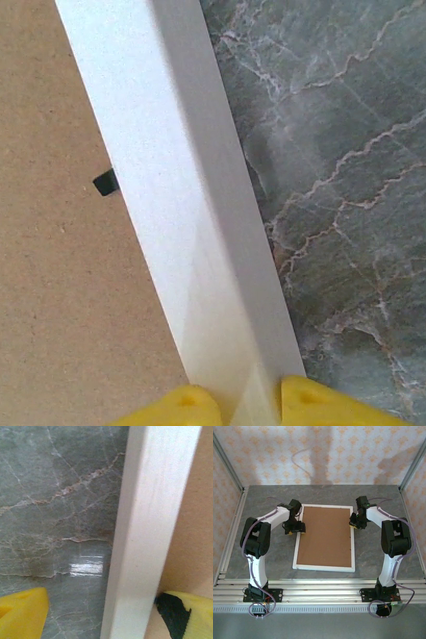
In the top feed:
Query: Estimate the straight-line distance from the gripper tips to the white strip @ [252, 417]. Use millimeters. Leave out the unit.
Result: 8
